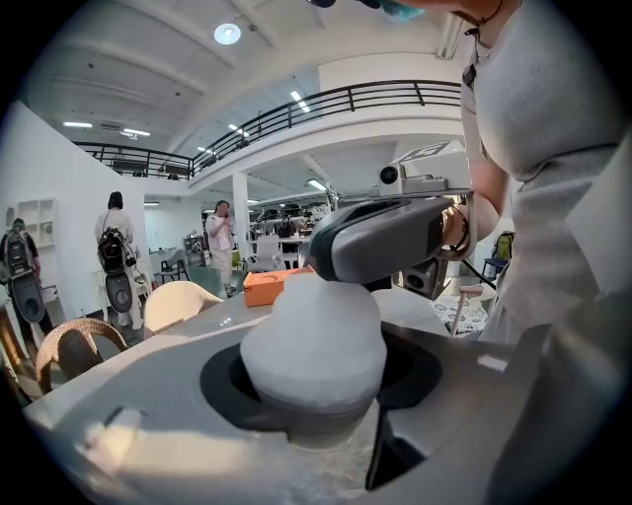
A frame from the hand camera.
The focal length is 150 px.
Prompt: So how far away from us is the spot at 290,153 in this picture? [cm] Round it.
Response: About 248 centimetres from the camera.

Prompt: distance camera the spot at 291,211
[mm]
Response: Maybe 2798 millimetres.

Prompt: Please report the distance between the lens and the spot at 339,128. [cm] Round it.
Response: The depth is 214 centimetres.

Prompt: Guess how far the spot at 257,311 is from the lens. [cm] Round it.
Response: The camera is 42 centimetres from the spot at 257,311.

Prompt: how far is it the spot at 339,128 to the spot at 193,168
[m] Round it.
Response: Roughly 4.76 metres.

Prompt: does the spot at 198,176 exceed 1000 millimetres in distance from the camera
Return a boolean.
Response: true

